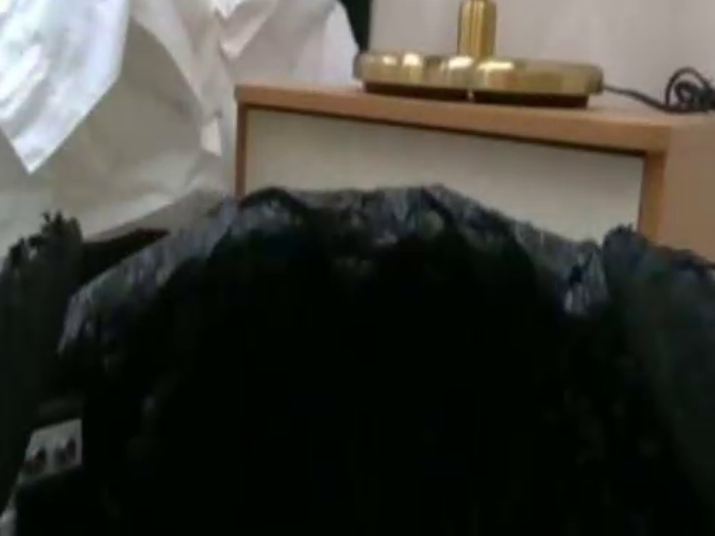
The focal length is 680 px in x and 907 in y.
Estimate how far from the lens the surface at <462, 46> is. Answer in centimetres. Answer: Approximately 64.2 cm
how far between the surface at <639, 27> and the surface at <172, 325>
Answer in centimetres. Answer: Approximately 74.4 cm
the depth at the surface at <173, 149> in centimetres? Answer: Approximately 57.1 cm
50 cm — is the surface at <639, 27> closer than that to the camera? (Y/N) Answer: N
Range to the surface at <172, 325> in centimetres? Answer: Approximately 22.0 cm
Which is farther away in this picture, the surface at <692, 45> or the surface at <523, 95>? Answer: The surface at <692, 45>
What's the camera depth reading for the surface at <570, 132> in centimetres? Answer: Approximately 46.4 cm
